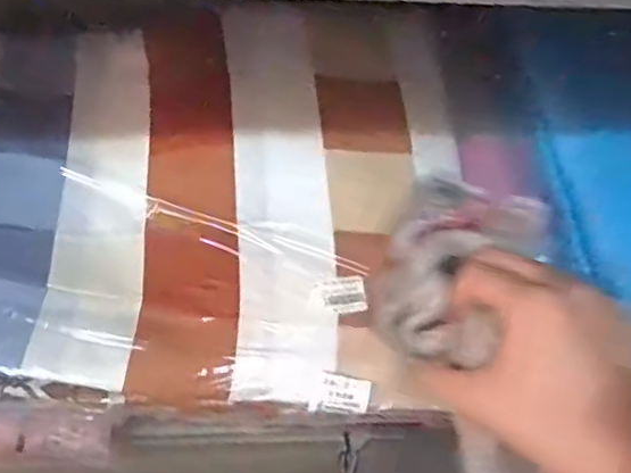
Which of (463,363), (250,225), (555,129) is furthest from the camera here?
(555,129)

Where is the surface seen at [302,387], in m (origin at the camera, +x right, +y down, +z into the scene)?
(-0.008, 0.079, 0.357)

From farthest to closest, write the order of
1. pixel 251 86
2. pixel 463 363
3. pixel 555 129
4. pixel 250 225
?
pixel 555 129, pixel 251 86, pixel 250 225, pixel 463 363

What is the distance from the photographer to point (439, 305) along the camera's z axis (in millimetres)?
349

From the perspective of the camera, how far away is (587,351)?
303 millimetres

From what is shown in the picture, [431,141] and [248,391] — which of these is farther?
[431,141]

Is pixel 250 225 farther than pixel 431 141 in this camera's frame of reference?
No

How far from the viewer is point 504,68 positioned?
463mm

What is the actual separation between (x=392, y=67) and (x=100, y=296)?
0.768 ft

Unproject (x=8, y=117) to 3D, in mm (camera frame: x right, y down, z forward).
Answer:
(-202, -78, 407)

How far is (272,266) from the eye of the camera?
0.366 m

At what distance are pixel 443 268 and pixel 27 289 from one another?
0.233m

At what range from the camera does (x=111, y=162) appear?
15.68 inches

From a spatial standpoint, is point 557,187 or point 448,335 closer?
point 448,335

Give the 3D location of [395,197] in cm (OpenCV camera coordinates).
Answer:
(4.4, -2.3, 40.3)

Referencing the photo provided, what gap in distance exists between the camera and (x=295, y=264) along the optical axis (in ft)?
1.211

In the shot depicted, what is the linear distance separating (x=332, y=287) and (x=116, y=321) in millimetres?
119

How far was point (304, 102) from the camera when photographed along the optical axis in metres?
0.412

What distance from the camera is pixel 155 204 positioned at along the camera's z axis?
1.250 feet

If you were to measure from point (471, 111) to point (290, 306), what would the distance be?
0.603ft

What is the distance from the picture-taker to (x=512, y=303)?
1.060 feet

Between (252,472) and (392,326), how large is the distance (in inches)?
7.06

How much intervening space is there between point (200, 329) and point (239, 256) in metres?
0.045
